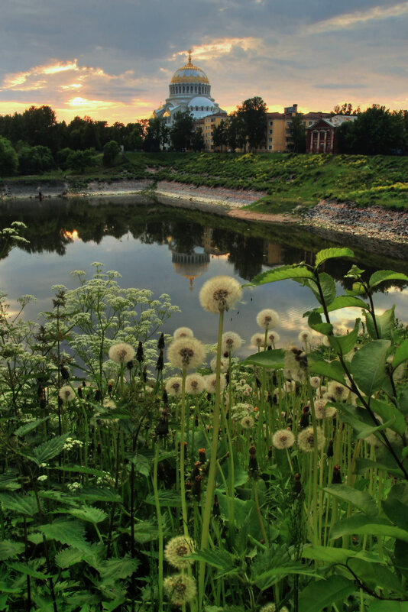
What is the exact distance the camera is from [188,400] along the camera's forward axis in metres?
4.16

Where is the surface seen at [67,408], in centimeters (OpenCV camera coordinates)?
(-160, 120, 537)

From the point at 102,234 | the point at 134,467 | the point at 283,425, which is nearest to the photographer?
the point at 134,467

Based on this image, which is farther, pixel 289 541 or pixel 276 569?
pixel 289 541

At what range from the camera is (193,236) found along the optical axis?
34.2 m

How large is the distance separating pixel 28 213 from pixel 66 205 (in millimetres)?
9663

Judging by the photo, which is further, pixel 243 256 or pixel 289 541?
pixel 243 256

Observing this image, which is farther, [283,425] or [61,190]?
[61,190]

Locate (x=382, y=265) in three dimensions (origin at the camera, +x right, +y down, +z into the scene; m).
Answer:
(9.64, -2.19, 24.69)

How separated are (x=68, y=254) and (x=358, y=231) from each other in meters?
21.7

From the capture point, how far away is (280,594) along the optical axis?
7.79 ft

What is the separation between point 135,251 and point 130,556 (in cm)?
2706

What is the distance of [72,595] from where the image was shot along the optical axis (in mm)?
2506

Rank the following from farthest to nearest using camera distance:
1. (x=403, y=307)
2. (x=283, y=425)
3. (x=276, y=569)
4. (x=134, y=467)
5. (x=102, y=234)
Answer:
1. (x=102, y=234)
2. (x=403, y=307)
3. (x=283, y=425)
4. (x=134, y=467)
5. (x=276, y=569)

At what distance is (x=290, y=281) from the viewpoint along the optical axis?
68.4 feet

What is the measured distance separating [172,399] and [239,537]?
10.6 ft

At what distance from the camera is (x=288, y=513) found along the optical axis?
2.86 metres

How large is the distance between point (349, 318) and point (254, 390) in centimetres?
801

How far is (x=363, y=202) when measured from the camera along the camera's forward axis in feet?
128

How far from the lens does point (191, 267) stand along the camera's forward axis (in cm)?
2498

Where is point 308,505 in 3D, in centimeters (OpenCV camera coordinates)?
(61, 116, 266)

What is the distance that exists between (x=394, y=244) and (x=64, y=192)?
53.2 metres

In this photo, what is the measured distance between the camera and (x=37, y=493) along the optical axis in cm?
219
